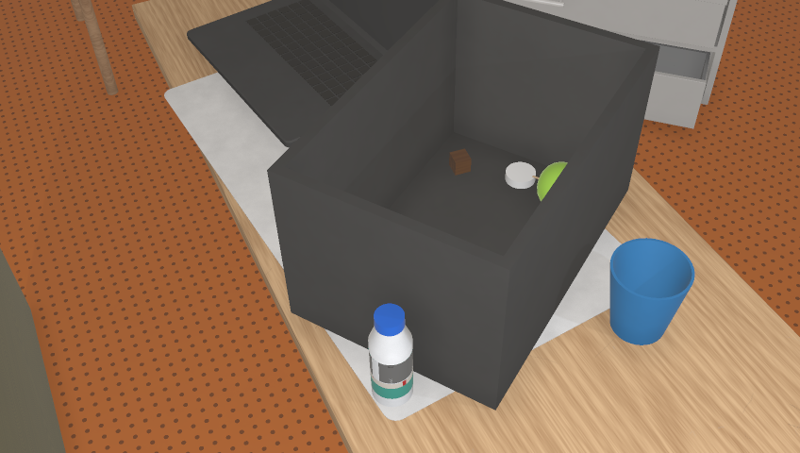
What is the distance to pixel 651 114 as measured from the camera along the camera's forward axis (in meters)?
2.179

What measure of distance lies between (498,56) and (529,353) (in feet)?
1.223

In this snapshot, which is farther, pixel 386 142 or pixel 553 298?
pixel 386 142

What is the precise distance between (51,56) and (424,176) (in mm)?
1649

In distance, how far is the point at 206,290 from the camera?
1.868m

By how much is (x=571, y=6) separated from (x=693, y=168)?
484 millimetres

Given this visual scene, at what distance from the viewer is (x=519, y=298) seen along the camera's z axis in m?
0.852

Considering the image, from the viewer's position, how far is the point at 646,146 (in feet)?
7.057

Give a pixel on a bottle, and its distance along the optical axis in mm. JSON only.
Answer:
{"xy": [391, 357], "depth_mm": 883}

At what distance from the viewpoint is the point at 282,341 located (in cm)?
177.4

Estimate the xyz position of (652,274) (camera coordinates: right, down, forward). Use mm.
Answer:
(279, 53, 1003)

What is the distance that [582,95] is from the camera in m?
1.091

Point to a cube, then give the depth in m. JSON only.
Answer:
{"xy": [459, 161], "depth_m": 1.171}

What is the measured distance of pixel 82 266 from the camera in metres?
1.920

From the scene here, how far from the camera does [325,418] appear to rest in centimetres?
165.0

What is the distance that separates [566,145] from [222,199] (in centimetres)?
108.9

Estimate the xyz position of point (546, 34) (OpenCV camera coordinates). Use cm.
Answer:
(17.2, -22.5, 106.1)

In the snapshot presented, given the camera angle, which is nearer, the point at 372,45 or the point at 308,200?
the point at 308,200

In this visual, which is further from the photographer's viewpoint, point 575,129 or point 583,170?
point 575,129
